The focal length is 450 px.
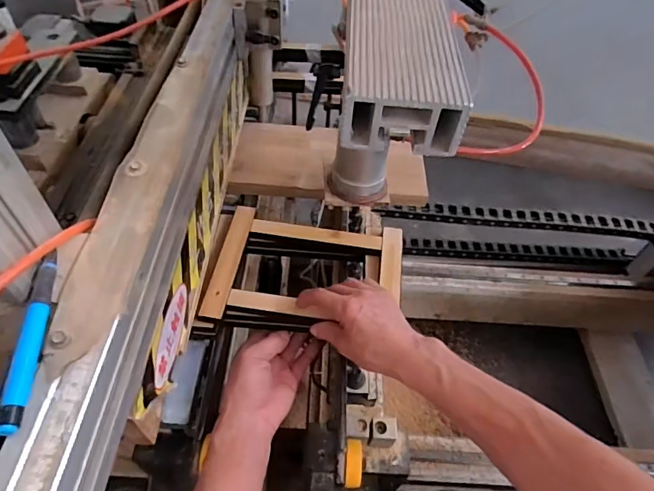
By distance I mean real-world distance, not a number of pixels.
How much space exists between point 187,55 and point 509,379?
5.406 feet

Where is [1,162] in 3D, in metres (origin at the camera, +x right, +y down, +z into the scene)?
(-0.188, -0.048, 0.259)

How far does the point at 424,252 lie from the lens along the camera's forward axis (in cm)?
184.9

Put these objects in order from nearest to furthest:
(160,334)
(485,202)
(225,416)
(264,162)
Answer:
1. (160,334)
2. (225,416)
3. (264,162)
4. (485,202)

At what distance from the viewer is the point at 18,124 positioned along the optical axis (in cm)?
60.6

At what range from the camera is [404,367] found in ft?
1.464

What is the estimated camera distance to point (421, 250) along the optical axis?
6.086 feet

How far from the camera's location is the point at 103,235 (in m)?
0.326

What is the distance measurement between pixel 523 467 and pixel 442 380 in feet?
0.299

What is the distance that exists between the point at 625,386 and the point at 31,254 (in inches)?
71.48

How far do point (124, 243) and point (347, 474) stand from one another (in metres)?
0.331

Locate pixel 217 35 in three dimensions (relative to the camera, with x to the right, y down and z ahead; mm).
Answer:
(-133, -255, 544)

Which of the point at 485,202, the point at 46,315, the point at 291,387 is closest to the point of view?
the point at 46,315

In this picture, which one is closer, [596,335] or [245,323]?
[245,323]

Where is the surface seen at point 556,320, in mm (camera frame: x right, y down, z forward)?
(856, 280, 1683)

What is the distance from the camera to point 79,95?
2.425 ft

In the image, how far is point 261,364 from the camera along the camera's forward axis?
0.483 meters

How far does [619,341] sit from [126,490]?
172.3 cm

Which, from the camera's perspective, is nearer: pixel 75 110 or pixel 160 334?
pixel 160 334

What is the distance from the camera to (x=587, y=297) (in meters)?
1.605

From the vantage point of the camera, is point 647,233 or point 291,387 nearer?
point 291,387

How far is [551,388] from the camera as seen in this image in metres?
1.727

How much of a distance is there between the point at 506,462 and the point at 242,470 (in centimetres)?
23.5
